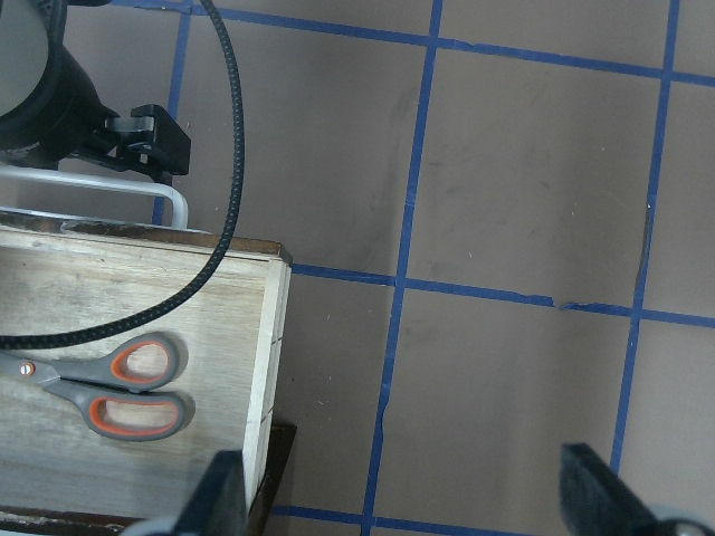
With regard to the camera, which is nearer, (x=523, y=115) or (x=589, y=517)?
(x=589, y=517)

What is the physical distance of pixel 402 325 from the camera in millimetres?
512

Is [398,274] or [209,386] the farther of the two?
[398,274]

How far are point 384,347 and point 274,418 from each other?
0.422 feet

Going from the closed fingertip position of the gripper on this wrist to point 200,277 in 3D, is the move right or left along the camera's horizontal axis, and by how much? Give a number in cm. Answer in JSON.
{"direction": "left", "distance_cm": 11.2}

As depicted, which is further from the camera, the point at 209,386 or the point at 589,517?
the point at 209,386

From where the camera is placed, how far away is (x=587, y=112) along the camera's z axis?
512mm

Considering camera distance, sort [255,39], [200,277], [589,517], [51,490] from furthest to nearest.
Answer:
[255,39]
[51,490]
[200,277]
[589,517]

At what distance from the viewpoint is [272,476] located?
38.9 cm

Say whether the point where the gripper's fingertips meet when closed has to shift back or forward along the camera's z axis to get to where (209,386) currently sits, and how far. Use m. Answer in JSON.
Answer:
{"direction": "forward", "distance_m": 0.229}

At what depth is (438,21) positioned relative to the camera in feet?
1.667

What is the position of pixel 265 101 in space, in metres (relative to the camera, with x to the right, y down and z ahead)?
(-0.091, -0.165, 0.507)

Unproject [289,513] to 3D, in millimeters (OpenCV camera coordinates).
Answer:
(-68, 240, 512)

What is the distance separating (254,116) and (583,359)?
1.324ft

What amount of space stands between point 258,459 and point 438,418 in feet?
0.713

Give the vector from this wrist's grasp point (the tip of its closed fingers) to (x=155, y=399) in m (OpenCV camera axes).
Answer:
(-0.162, 0.038, 0.222)

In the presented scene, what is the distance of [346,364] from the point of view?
20.15 inches

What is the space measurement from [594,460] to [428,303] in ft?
1.250

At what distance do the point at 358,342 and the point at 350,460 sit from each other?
0.118m

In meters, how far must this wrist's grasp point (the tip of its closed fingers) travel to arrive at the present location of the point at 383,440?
0.370

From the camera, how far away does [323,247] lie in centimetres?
51.0

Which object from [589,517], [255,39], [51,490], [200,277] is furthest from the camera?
[255,39]

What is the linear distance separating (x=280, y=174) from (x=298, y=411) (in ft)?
0.766

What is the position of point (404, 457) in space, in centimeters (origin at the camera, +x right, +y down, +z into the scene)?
(4.6, 18.6, 51.4)

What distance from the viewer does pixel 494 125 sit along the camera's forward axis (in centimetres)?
51.1

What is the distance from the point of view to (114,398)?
15.01 inches

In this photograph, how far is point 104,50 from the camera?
50.3cm
